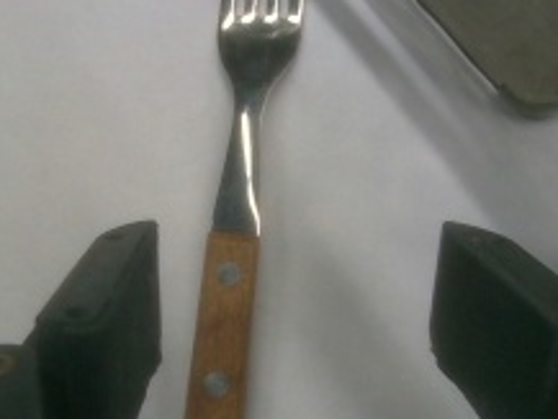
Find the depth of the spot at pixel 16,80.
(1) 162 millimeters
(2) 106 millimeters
1
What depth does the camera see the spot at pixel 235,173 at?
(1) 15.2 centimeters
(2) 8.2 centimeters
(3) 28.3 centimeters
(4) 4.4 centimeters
1
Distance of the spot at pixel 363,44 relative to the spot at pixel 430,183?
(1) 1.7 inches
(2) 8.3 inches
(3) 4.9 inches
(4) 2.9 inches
1
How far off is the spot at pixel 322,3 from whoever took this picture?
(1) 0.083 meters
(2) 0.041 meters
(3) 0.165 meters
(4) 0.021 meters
3
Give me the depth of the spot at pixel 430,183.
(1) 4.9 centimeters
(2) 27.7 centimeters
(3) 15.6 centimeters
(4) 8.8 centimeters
3
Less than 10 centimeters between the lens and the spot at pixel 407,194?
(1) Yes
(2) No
2
